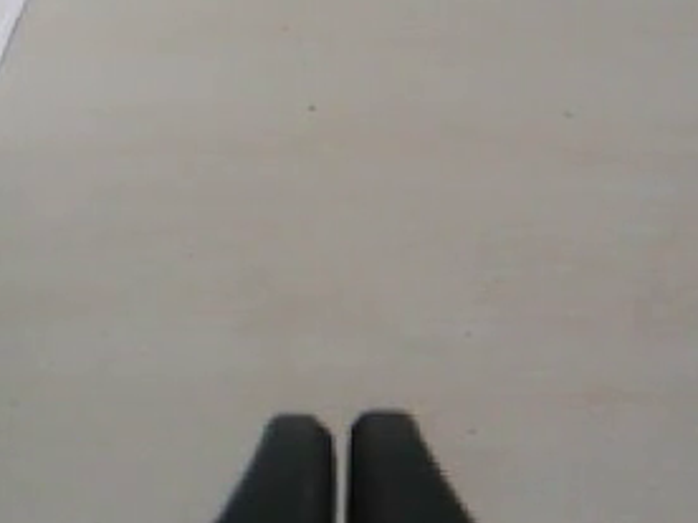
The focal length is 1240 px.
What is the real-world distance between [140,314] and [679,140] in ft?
0.713

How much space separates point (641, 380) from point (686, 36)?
21.9 cm

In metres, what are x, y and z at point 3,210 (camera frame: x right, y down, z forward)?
(-0.124, -0.018, 0.449)

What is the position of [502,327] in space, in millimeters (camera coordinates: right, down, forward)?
(49, 21, 397)

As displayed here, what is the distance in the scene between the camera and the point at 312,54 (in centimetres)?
53.4

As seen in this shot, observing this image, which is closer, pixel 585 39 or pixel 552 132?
pixel 552 132

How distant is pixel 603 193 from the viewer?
17.82 inches

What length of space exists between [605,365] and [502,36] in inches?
8.13

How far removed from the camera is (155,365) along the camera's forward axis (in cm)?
38.7

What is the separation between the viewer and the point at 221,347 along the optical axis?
0.392m

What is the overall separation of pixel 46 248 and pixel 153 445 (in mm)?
102

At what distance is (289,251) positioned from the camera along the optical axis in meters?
0.428

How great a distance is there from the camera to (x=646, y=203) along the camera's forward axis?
0.447 metres

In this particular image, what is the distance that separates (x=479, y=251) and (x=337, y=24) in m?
0.173

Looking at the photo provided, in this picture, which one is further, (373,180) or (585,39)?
(585,39)

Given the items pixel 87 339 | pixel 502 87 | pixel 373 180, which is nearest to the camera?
pixel 87 339

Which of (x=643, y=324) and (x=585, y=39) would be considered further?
(x=585, y=39)

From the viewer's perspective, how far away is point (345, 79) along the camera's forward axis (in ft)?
1.695

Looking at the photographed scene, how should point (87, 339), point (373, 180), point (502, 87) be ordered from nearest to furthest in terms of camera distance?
point (87, 339)
point (373, 180)
point (502, 87)

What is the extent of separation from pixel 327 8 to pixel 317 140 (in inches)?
4.31

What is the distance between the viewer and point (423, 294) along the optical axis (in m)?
0.410

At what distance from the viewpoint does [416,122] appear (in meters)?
0.490

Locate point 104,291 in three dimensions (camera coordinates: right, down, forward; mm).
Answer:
(-80, 10, 413)
